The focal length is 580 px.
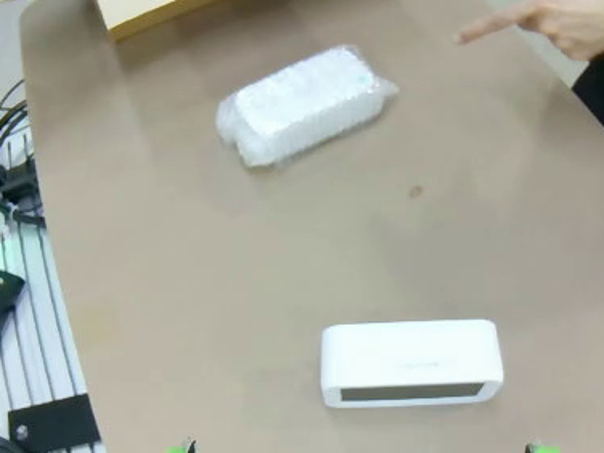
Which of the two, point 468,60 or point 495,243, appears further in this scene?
point 468,60

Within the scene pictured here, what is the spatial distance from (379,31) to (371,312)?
374mm

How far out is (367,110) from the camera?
591 mm

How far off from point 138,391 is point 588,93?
0.721 m

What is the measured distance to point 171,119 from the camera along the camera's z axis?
2.115ft

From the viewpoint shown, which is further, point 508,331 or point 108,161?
point 108,161

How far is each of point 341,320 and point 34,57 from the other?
58.1 cm

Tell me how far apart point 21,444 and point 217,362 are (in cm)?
30.3

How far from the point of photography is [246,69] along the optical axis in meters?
0.676

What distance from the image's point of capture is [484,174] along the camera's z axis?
57.0cm

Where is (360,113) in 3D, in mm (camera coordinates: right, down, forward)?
(59, -117, 590)

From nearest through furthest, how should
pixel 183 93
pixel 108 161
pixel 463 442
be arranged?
1. pixel 463 442
2. pixel 108 161
3. pixel 183 93

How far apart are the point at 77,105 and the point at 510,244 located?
0.524 meters

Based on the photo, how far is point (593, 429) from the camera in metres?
0.427

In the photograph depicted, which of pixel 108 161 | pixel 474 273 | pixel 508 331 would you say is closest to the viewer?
pixel 508 331

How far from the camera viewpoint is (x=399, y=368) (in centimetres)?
40.2

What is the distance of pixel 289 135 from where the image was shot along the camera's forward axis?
564 mm

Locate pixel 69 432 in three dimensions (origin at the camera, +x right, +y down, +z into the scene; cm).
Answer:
(-26.8, 22.8, 59.9)

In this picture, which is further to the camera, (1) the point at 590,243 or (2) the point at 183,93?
(2) the point at 183,93

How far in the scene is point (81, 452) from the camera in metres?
0.589

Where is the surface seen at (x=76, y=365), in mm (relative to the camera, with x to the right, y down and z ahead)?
(-274, 162, 653)

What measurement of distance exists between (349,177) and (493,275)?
0.172m

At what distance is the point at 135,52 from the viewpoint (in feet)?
2.353
